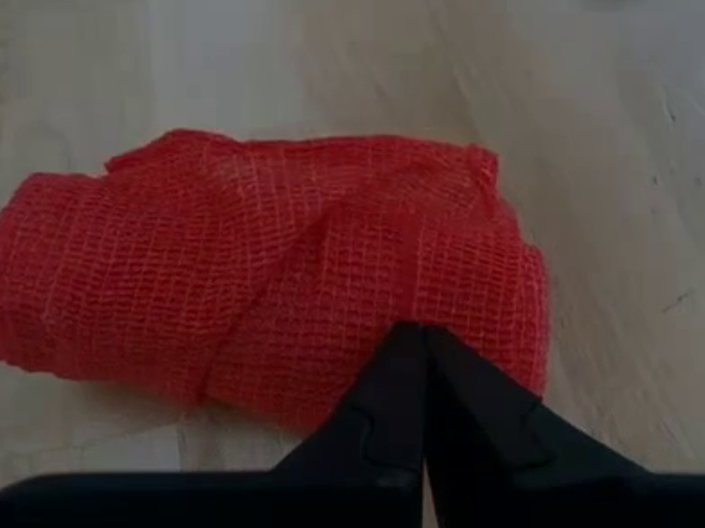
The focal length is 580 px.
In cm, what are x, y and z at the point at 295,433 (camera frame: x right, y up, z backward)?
(-1.2, -3.7, -12.7)

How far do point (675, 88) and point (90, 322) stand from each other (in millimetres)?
160

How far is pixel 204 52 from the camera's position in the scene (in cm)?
17.1

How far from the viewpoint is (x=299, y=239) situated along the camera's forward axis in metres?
0.11

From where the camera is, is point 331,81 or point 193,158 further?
point 331,81

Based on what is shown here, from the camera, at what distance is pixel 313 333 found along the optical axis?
0.11 meters

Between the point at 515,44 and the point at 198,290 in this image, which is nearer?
the point at 198,290

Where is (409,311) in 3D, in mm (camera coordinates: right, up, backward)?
(11, -9, -112)

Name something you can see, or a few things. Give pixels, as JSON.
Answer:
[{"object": "mesh roll", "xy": [263, 293]}]

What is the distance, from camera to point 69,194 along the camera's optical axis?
0.378ft

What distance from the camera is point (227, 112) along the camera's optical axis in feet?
0.53

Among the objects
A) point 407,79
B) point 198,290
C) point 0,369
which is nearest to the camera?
point 198,290

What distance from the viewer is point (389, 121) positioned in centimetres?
15.9

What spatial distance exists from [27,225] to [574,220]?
12.2 cm

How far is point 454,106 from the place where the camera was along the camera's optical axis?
0.16 metres

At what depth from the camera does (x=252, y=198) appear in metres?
0.12

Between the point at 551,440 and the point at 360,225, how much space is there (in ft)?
0.20

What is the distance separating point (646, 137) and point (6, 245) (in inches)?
6.03
